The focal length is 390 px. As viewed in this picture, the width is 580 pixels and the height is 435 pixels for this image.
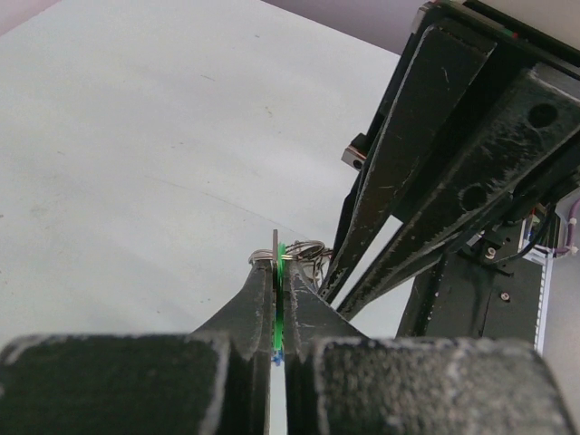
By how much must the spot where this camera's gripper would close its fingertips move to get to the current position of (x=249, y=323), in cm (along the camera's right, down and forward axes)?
(-0.5, 0.4, -6.4)

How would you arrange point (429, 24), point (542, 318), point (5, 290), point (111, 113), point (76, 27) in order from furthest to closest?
1. point (76, 27)
2. point (111, 113)
3. point (542, 318)
4. point (5, 290)
5. point (429, 24)

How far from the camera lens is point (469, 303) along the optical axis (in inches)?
17.80

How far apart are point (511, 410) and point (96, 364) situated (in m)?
0.03

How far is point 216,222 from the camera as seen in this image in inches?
18.45

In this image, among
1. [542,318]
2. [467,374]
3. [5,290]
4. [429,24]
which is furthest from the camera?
[542,318]

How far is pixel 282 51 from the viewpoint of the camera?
2.179ft

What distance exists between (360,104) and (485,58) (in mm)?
515

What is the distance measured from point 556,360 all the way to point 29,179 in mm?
644

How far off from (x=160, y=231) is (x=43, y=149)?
198 millimetres

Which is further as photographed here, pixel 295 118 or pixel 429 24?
pixel 295 118

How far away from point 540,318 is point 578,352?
5.0 cm

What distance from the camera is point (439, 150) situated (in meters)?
0.15

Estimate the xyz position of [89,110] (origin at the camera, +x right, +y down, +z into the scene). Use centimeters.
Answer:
(-28.0, -14.9, 53.5)

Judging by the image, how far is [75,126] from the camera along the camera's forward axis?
1.700ft

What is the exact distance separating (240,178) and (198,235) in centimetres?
9.7

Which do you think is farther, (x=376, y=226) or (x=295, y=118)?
(x=295, y=118)

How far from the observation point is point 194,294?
0.42 metres

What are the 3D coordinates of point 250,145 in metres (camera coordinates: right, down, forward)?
(-0.055, -0.100, 0.541)

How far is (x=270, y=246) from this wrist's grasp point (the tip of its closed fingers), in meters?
0.31

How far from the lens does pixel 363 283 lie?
151 mm

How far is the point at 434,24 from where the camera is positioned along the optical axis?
4.89 inches

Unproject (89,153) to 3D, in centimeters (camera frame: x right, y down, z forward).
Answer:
(-25.9, -8.2, 49.7)

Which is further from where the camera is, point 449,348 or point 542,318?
point 542,318

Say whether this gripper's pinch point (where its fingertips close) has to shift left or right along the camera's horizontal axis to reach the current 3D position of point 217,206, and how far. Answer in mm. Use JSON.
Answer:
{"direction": "left", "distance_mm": 86}

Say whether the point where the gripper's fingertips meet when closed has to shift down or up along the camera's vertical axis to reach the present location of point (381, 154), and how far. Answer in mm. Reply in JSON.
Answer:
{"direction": "up", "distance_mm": 43}

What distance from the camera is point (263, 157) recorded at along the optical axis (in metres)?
0.53
